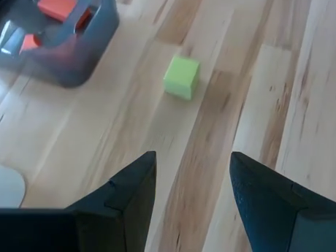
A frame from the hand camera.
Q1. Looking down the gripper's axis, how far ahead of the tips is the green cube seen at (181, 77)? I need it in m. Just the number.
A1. 0.138

